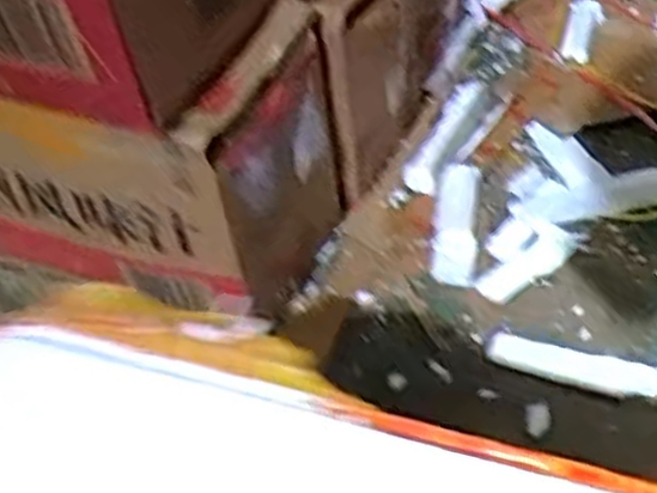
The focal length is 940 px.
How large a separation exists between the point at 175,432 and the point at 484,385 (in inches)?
14.59

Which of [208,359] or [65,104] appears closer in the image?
[208,359]

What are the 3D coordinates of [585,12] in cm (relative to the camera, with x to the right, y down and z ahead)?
(29.0, -26.5, 103.5)

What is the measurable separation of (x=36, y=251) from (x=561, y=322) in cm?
43.5

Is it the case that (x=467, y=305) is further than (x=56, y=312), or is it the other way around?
(x=467, y=305)

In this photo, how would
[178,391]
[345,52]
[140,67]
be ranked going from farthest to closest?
1. [345,52]
2. [140,67]
3. [178,391]

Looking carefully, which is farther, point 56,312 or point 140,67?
point 140,67

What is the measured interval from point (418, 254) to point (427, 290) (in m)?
0.04

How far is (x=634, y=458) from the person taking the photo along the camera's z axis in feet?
2.23

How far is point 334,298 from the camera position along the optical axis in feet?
2.60

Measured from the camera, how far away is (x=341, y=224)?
840 millimetres

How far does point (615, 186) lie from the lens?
33.74 inches

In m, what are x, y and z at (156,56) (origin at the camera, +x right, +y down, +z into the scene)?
(-0.110, -0.122, 0.624)

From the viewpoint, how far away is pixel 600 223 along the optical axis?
829 millimetres

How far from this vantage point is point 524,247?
818mm

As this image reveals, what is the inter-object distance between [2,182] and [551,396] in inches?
17.15

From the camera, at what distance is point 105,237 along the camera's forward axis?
2.372ft

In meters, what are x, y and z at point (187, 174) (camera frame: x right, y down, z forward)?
(-0.091, -0.048, 0.634)

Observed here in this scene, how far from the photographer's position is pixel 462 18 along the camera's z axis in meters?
1.02

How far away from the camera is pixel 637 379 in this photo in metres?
0.72

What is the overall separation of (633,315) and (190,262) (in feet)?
1.19

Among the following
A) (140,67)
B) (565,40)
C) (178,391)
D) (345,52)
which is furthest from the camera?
(565,40)

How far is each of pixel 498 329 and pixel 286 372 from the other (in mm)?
397
